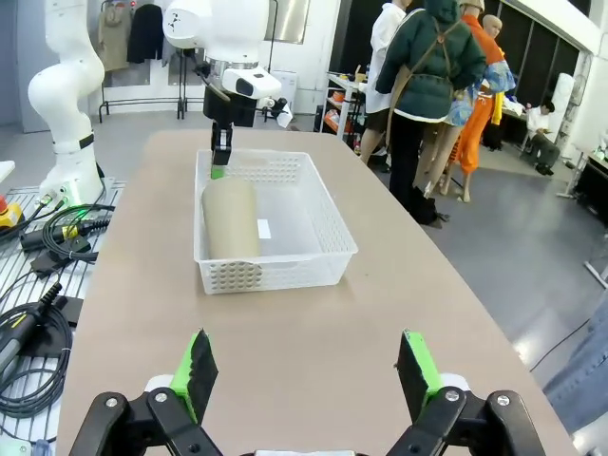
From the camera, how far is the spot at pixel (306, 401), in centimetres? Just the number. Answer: 34.5
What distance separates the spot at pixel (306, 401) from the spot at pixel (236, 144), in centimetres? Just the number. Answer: 72.1
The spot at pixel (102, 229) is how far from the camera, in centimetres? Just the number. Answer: 74.0
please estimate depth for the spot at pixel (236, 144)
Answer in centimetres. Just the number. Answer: 89.2
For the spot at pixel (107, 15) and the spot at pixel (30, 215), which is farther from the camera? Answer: spot at pixel (107, 15)
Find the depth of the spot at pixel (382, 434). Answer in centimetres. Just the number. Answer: 32.0
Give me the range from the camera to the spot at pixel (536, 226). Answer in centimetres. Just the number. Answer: 271.0
